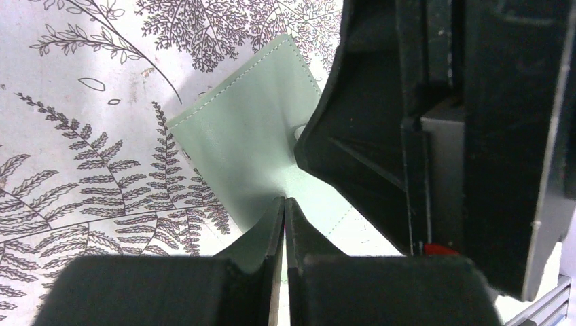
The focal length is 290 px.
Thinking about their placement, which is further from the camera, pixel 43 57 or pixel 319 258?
pixel 43 57

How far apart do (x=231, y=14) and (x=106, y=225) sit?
110 mm

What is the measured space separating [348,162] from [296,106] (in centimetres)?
4.9

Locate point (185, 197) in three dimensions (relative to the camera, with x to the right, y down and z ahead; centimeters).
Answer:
(-4.8, 1.5, 13.5)

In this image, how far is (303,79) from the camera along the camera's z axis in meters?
0.148

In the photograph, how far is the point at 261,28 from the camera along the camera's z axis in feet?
0.492

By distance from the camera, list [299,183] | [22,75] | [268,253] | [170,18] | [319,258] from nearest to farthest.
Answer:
1. [319,258]
2. [268,253]
3. [22,75]
4. [170,18]
5. [299,183]

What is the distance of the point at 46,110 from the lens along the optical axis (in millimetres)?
105

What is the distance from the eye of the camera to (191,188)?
13.7 centimetres

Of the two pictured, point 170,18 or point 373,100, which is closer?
point 373,100

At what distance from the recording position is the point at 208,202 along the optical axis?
0.466ft

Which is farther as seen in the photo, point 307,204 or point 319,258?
point 307,204

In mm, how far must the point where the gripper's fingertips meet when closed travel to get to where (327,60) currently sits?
90

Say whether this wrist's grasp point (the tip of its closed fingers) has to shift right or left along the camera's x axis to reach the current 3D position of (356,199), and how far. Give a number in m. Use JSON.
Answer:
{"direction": "right", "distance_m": 0.028}

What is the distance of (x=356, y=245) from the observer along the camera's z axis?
20.4 cm

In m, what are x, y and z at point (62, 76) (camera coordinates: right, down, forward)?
(-0.084, -0.033, 0.106)

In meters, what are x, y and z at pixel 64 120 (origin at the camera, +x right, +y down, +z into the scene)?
(-0.084, -0.017, 0.108)

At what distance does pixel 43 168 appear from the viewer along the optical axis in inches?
4.16

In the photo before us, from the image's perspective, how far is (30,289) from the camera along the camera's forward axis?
0.350 feet

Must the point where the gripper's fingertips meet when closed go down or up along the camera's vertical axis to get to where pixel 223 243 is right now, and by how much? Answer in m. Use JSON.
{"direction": "down", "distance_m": 0.021}

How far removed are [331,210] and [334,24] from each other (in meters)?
0.112

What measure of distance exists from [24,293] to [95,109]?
0.072m

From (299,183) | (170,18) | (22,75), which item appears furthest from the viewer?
(299,183)

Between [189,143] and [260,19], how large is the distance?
74mm

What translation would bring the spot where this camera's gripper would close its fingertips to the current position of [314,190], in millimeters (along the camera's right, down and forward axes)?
(16, -5, 12)

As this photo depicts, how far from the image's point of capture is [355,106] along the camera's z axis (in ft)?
0.308

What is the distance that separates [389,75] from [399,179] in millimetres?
28
